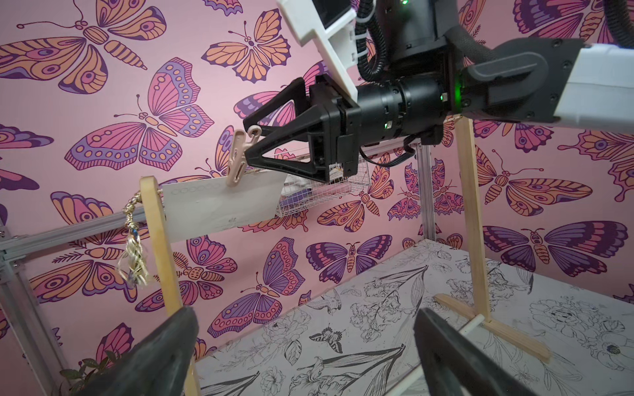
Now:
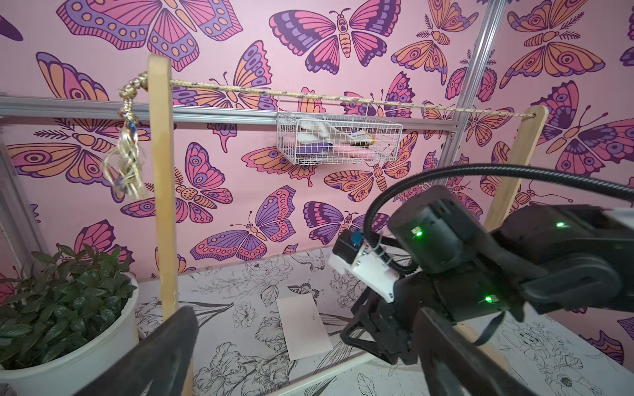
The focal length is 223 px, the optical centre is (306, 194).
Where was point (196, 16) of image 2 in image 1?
[174, 124]
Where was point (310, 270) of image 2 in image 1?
[328, 313]
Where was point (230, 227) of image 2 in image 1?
[241, 293]
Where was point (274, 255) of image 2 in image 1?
[290, 309]
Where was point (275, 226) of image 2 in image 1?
[284, 280]
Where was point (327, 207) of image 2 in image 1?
[328, 246]
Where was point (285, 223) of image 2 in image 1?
[292, 273]
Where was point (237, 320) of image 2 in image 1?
[265, 388]
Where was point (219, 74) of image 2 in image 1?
[202, 161]
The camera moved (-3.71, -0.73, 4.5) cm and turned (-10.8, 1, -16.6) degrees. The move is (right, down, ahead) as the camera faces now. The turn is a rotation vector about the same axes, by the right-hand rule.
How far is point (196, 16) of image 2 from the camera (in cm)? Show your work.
Same point in image 1: (174, 124)
Lens distortion: small, but non-square pixels can throw off triangulation
Depth by eye ~ 43.9 cm
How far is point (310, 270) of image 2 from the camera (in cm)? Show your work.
Same point in image 1: (328, 313)
Lens distortion: small, but non-square pixels can throw off triangulation
Depth by eye ~ 65.5 cm
